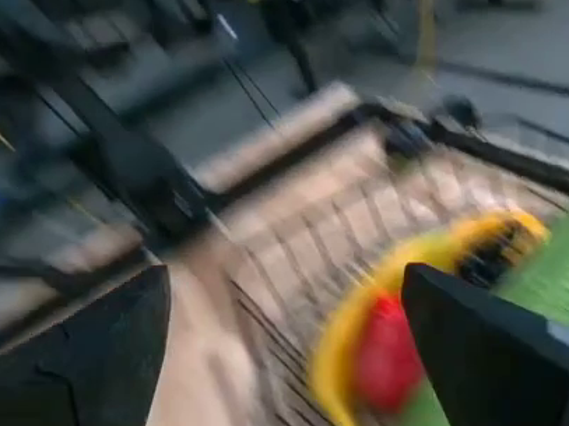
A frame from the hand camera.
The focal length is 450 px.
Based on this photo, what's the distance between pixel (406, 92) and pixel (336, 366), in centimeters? Approximately 242.7 cm.
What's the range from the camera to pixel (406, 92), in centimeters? Looks like 257.6 cm.
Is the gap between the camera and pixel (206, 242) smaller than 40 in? yes
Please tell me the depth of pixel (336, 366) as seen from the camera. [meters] It's 0.375 m away.
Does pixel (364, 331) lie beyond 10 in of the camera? yes
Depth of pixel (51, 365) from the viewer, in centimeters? I'd estimate 5.8 cm.
